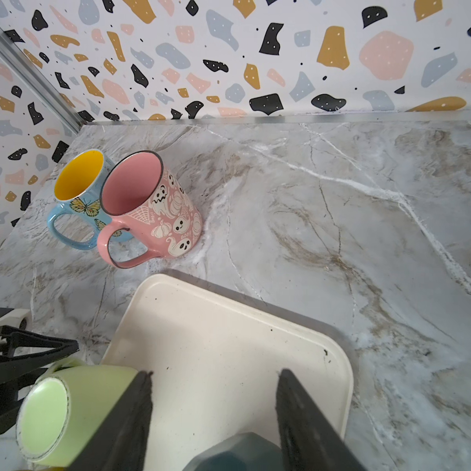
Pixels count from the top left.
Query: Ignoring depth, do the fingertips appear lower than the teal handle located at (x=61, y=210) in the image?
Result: Yes.
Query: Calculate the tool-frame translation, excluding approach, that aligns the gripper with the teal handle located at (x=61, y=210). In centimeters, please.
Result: It's 21 cm left and 5 cm down in the gripper's frame.
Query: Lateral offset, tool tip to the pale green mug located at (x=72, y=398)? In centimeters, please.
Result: About 12 cm left.
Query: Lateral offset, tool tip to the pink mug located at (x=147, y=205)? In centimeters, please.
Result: About 7 cm left.
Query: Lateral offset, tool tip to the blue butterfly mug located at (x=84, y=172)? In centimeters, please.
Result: About 19 cm left.
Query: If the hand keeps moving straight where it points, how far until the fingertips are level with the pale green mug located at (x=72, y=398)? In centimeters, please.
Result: Something like 8 cm.
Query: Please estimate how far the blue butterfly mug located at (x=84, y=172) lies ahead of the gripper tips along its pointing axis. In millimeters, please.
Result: Close to 331 mm.
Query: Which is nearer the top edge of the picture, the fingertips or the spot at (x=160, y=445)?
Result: The fingertips are nearer the top of the picture than the spot at (x=160, y=445).
